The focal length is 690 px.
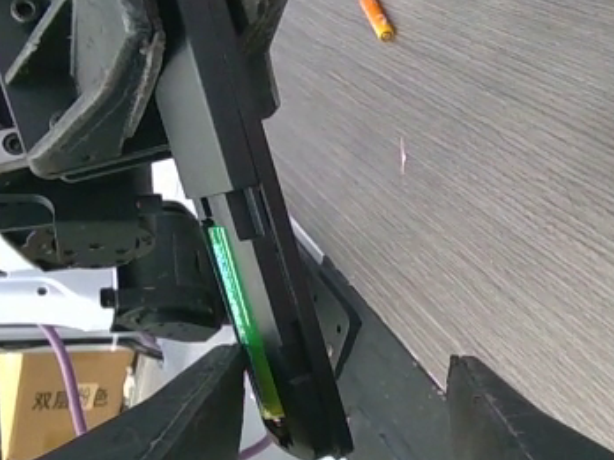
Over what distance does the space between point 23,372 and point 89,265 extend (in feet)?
2.199

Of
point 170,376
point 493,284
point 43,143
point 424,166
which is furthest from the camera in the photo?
point 170,376

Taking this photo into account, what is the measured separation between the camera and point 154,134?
0.188 meters

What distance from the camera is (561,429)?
9.4cm

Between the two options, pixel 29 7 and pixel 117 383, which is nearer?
pixel 29 7

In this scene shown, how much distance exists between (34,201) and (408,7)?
0.258m

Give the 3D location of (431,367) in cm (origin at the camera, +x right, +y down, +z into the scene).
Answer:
(7.4, 8.1, 39.9)

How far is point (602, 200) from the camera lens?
301 mm

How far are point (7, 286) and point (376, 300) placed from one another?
22.9 cm

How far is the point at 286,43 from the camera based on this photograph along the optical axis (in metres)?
0.594

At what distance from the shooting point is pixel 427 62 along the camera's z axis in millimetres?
421

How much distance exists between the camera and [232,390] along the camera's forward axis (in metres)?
0.129

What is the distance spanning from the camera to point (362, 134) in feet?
1.579

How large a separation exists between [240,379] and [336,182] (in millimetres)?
378

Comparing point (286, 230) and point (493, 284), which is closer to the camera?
point (286, 230)

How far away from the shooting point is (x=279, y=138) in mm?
596

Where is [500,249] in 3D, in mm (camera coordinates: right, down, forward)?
(101, 10, 356)

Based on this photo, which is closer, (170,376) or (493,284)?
(493,284)

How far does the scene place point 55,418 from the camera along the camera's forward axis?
0.963m

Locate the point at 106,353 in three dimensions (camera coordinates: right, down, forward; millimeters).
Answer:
(-267, 166, 936)

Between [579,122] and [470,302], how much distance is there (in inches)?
4.44

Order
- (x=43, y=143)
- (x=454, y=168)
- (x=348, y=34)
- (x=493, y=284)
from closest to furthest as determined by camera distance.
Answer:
(x=43, y=143) < (x=493, y=284) < (x=454, y=168) < (x=348, y=34)

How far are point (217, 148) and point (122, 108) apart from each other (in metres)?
0.034
